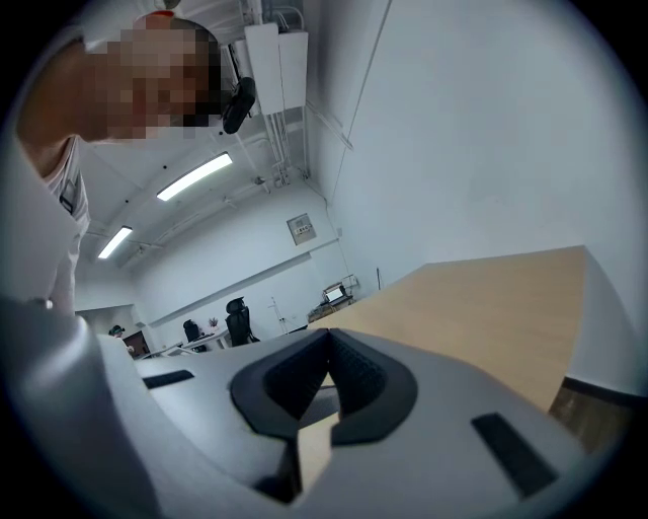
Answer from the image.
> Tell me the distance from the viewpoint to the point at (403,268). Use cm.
Approximately 145.6 cm
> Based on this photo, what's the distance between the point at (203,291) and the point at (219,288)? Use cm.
Approximately 44.6 cm
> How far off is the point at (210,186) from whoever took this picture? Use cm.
Approximately 234.6 cm
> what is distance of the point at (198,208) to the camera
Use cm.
Approximately 248.1 cm
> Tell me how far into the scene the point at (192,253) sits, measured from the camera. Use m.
Approximately 2.789 m
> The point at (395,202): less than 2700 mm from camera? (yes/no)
Yes
